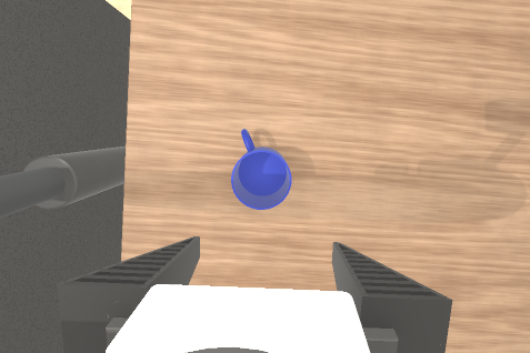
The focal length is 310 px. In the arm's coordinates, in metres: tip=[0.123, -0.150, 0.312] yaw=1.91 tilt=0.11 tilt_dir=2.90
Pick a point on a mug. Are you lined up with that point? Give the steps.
Mug: pixel (260, 177)
Going straight down, the gripper lands at: (267, 169)
Offset right in the image ~ -0.013 m
Offset up in the image ~ -0.015 m
Image right, in the arm's axes = (cos(yaw), sin(yaw)) = (cos(1.91), sin(1.91)) = (-0.333, 0.943)
Image up, in the arm's axes = (-sin(yaw), cos(yaw)) = (-0.943, -0.333)
Move = offset right * image right + offset up * image up = -0.013 * (-0.333, 0.943) + (-0.015) * (-0.943, -0.333) = (0.018, -0.007) m
New position = tip + move = (0.123, -0.150) + (0.018, -0.007) = (0.141, -0.157) m
Distance to move = sqrt(0.018**2 + (-0.007)**2) = 0.019 m
Lined up (within 0.02 m)? 0.019 < 0.02, so yes
